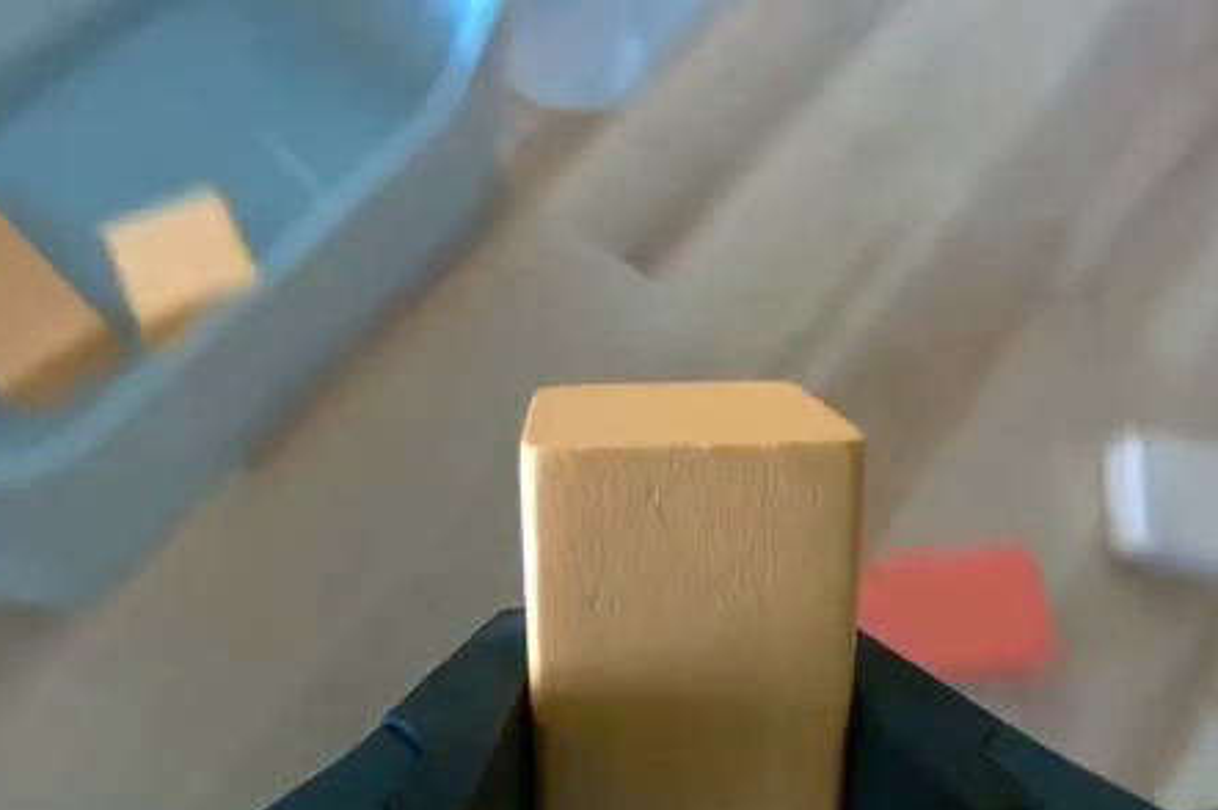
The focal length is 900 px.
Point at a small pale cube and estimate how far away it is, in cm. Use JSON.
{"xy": [1172, 478], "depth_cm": 22.3}
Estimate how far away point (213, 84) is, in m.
0.263
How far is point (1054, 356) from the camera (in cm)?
24.8
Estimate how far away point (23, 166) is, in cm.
24.7
